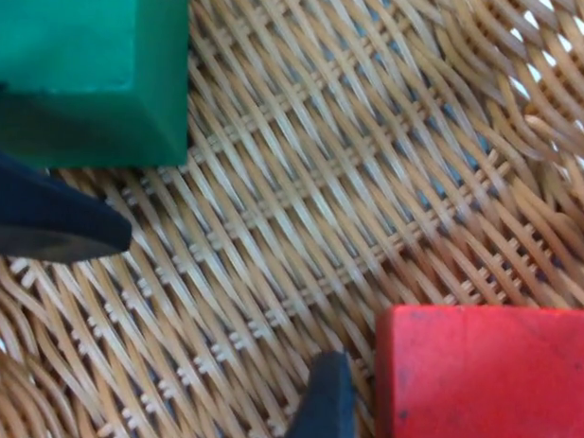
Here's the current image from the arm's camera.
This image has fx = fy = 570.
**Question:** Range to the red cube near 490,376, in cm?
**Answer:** That's 9.4 centimetres.

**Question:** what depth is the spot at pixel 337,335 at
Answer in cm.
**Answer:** Somewhere near 14.8 centimetres.

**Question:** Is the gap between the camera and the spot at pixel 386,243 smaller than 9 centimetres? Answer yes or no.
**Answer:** no

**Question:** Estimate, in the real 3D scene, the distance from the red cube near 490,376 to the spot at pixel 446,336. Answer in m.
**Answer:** ~0.009 metres

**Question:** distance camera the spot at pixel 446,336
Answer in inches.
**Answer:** Close to 3.8 inches.

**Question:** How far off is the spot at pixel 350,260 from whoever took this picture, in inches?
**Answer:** Depth: 5.9 inches.

